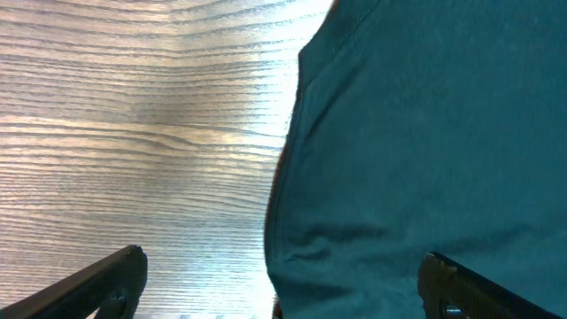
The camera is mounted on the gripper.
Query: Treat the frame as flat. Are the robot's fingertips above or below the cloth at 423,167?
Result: Below.
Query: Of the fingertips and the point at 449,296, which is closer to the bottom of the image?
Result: The point at 449,296.
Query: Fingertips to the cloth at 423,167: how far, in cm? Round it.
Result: Approximately 18 cm.
